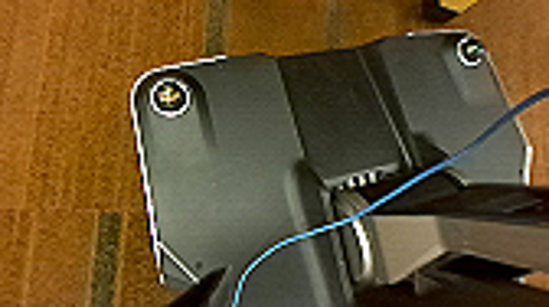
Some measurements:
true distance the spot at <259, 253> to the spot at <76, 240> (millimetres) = 482
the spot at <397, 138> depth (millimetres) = 507
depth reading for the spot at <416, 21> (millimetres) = 883
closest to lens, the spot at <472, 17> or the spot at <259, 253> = spot at <259, 253>
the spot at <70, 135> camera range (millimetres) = 653
